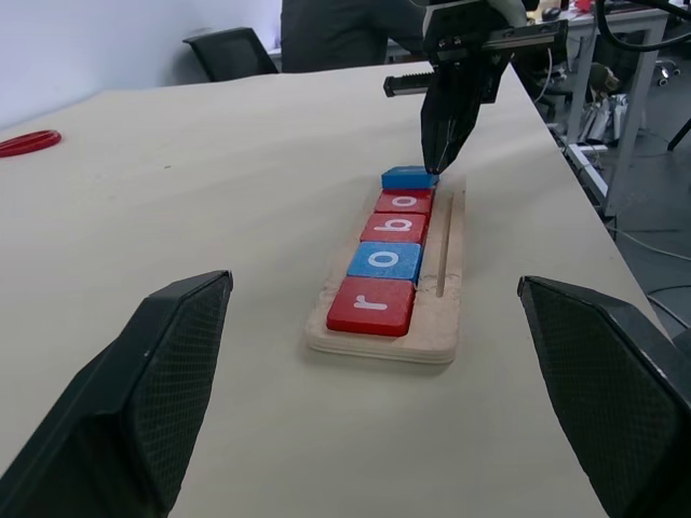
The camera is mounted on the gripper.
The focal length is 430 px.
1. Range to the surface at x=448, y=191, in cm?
25.0
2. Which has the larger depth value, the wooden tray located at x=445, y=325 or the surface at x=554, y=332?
wooden tray located at x=445, y=325
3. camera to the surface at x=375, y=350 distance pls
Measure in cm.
15.7
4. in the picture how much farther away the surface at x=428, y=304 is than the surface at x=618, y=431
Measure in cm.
10.4
